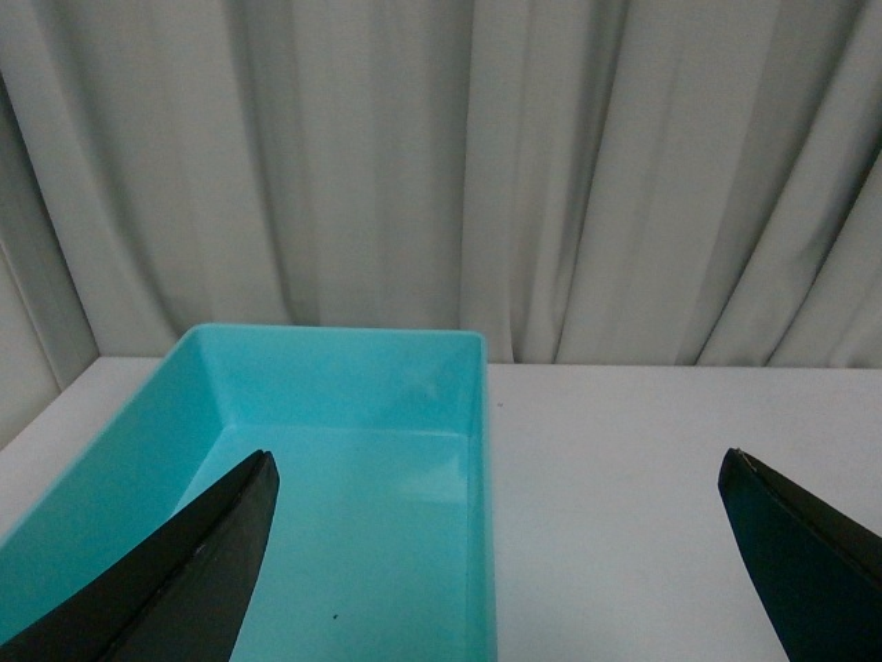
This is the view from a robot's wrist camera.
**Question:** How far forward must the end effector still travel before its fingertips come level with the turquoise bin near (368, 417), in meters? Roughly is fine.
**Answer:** The turquoise bin near (368, 417) is 0.31m ahead.

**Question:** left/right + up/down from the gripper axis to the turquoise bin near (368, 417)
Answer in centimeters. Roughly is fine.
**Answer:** The gripper should go 7cm to the left and 24cm down.

